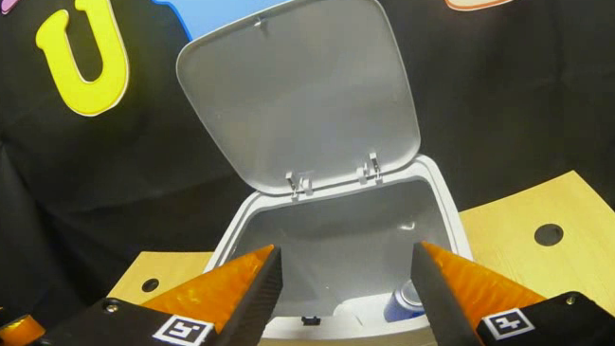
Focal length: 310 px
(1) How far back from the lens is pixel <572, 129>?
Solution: Roughly 0.457 meters.
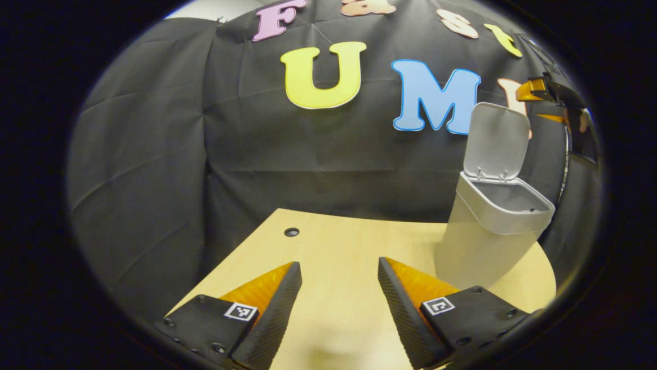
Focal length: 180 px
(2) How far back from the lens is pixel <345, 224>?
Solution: Roughly 0.705 meters.
